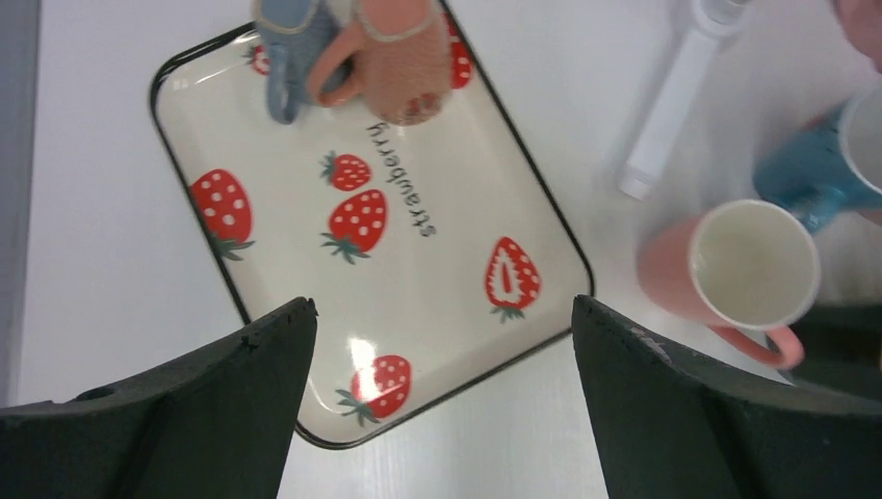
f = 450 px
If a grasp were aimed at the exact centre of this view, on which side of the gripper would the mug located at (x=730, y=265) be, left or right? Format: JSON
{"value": "right"}

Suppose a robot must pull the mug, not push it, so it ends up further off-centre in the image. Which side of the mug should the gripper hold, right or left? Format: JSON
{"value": "right"}

